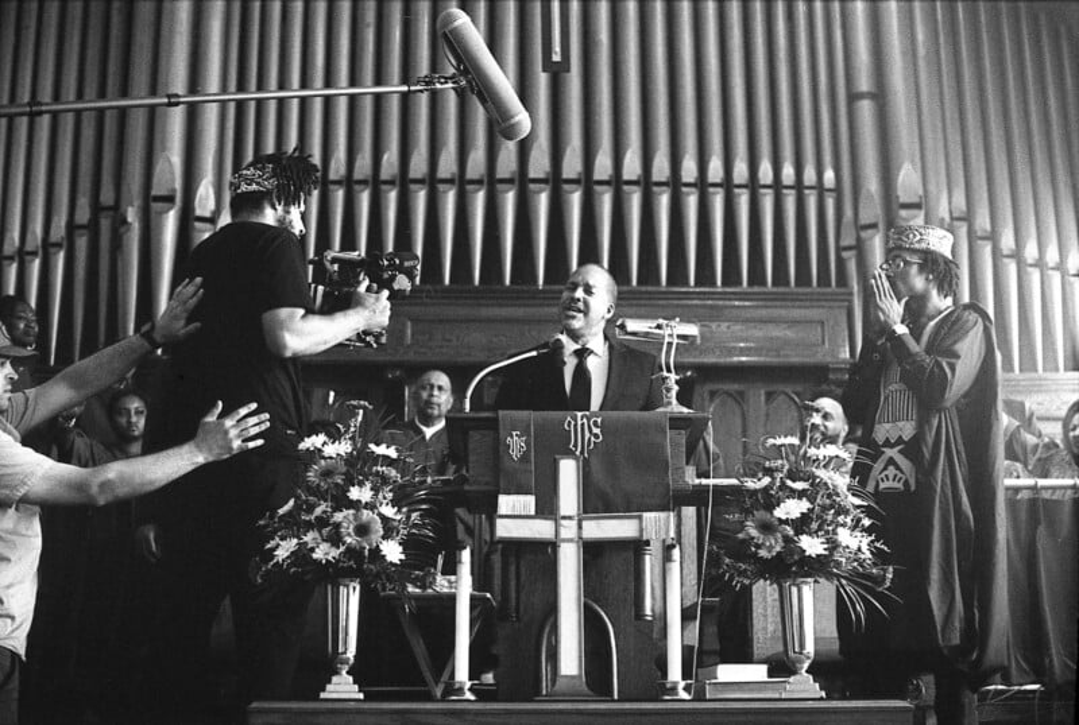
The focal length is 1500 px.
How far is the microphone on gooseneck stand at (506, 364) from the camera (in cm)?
484.0
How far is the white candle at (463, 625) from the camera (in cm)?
419.5
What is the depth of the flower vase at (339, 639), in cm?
419.1
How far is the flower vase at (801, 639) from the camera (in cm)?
430.5
